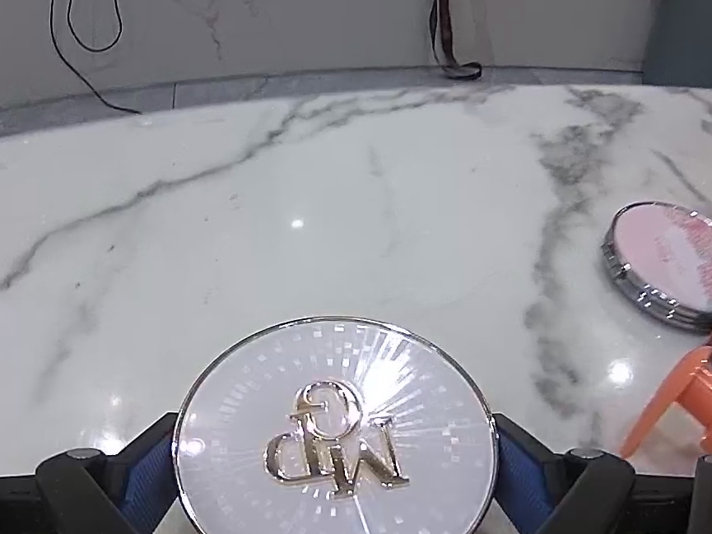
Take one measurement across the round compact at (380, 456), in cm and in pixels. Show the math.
Actual size: about 6.9 cm
Edges: (173, 456), (496, 456)
Size in the image = 496 - 173 = 323 px
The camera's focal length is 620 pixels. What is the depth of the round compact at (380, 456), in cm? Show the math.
Depth = focal length * actual size / size in the image = 620 * 6.9 / 323 = 13.2 cm
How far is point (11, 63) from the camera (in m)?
1.069
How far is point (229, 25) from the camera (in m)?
1.132
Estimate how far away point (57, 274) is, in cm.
22.9
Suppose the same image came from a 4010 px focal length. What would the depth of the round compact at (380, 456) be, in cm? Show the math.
Depth = focal length * actual size / size in the image = 4010 * 6.9 / 323 = 85.7 cm
